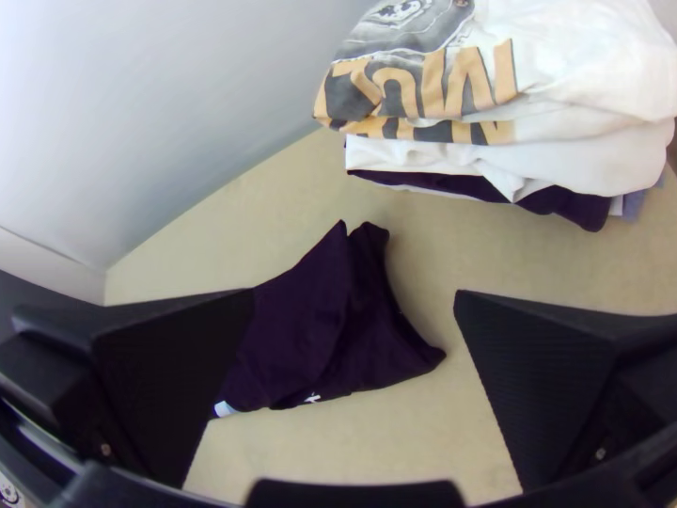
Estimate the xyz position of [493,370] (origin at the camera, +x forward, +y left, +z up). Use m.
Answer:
(0.080, -0.043, -0.034)

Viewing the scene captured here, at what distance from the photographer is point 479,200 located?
0.338 m

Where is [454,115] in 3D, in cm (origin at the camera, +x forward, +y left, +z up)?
(21.2, -8.6, 10.1)

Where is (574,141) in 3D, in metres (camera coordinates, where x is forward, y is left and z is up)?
(0.181, -0.175, 0.078)

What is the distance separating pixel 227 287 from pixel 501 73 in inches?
18.61

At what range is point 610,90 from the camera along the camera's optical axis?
129 millimetres

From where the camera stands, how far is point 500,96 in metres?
0.178

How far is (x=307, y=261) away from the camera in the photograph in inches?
14.42

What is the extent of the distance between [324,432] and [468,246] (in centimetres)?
27.8

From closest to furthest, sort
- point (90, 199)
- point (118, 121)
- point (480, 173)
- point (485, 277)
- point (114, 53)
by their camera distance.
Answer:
point (480, 173), point (485, 277), point (114, 53), point (118, 121), point (90, 199)

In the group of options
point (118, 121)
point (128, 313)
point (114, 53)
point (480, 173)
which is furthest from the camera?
point (118, 121)

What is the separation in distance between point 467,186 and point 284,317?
252mm

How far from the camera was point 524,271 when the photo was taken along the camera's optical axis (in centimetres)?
29.4

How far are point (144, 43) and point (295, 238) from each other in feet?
1.397

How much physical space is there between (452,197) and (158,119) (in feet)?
1.871

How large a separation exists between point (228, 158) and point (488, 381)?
0.712m

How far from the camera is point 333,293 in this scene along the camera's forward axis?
320 millimetres

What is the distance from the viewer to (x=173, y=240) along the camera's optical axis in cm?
62.9

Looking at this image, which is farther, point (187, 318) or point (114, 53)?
point (114, 53)

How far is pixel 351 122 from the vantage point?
0.284 m

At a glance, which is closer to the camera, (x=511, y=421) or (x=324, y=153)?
(x=511, y=421)

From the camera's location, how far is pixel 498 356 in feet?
0.254

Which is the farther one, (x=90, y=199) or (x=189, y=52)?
(x=90, y=199)
